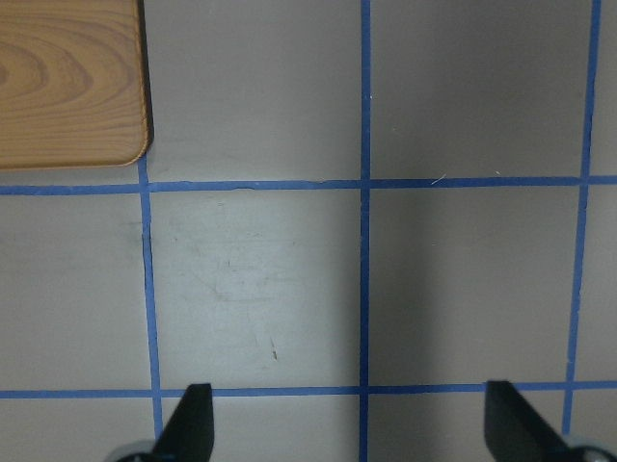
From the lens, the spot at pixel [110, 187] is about 49 cm away.
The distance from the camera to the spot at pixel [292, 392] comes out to 52 cm.
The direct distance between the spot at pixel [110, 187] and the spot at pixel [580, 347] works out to 56 cm.
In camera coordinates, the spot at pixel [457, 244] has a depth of 50 cm.
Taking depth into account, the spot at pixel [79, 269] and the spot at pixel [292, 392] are 28 cm apart.
